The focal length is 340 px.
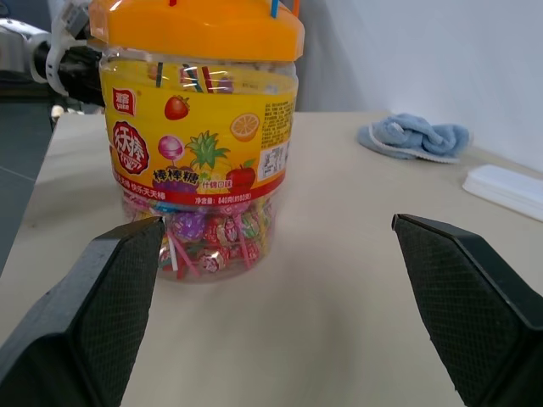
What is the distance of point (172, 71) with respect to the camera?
0.190 m

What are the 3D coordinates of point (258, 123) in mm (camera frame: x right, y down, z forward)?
(-6, -51, 214)

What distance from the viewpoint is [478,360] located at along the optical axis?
65mm

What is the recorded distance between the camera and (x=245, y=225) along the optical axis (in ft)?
0.852

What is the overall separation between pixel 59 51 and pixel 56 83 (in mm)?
37

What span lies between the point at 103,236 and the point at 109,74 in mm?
164

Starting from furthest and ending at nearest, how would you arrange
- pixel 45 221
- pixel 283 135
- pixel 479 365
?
pixel 45 221 > pixel 283 135 > pixel 479 365

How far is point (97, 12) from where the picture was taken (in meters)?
0.198

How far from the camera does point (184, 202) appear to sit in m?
0.229

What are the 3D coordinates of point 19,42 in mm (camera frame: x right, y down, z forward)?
(-291, -187, 389)

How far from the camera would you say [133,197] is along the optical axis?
0.798 ft

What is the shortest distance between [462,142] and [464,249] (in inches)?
24.93

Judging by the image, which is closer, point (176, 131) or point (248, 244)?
point (176, 131)

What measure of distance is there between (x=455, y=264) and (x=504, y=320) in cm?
1.5

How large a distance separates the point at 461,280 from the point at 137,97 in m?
0.191

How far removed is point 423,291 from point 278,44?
16.8 cm

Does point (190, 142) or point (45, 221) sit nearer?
point (190, 142)

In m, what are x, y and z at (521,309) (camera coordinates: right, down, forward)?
(0.044, 0.018, 0.057)

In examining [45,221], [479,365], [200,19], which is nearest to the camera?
[479,365]

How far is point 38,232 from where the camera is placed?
309 mm

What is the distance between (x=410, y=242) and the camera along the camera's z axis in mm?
95

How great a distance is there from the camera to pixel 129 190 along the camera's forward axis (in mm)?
239

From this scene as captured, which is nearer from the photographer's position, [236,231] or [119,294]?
[119,294]
